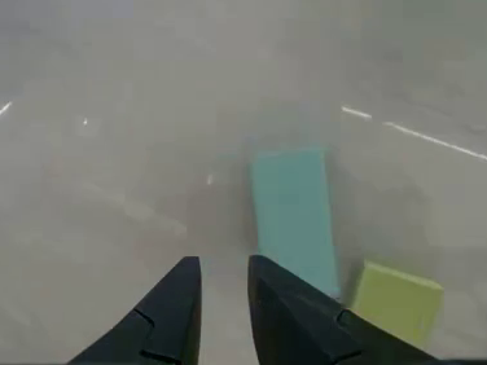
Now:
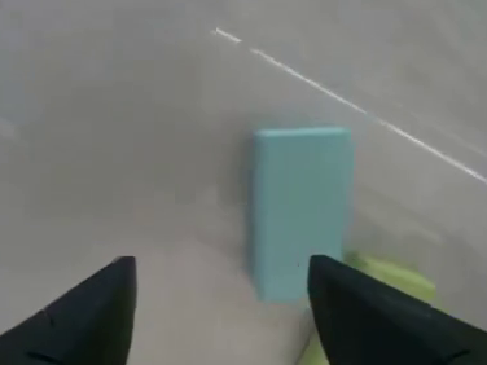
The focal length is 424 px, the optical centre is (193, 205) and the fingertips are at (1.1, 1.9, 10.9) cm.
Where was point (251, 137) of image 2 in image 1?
[248, 163]
